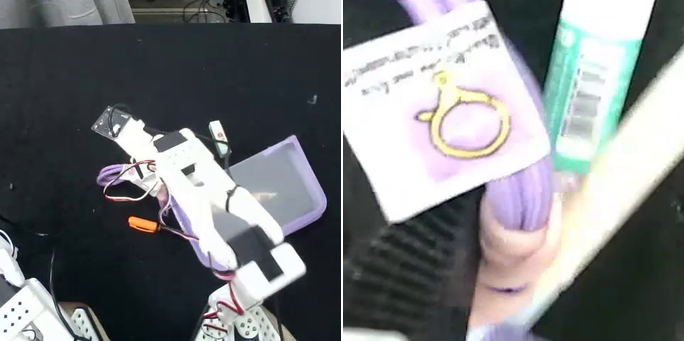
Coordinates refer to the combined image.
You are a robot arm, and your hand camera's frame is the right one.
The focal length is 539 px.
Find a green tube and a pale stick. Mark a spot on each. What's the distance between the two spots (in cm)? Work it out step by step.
Green tube: at (591, 67), depth ~ 12.8 cm
Pale stick: at (681, 97), depth ~ 13.7 cm
Gap across the image ~ 2.4 cm
Depth gap = 13.7 - 12.8 = 0.9 cm
Total distance = sqrt(gap across the image**2 + depth gap**2) = sqrt(2.4**2 + 0.9**2) = 2.6 cm
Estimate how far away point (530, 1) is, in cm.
13.6
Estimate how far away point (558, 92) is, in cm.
13.1
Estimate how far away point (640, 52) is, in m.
0.142
